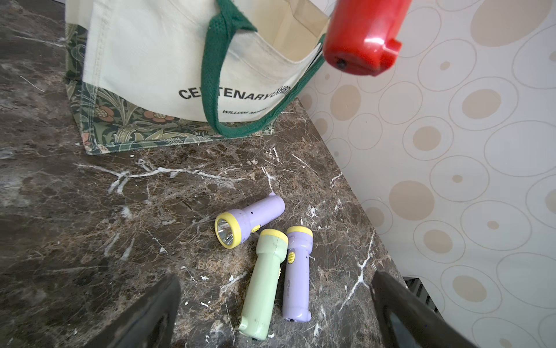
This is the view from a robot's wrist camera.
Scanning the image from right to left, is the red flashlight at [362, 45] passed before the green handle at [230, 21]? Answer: yes
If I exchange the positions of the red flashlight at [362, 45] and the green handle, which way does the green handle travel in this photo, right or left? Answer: right
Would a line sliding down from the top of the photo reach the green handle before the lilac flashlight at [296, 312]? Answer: yes
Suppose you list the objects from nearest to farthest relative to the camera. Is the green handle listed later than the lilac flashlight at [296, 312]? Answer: no
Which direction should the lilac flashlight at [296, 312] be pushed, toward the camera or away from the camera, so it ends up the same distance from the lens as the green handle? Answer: toward the camera
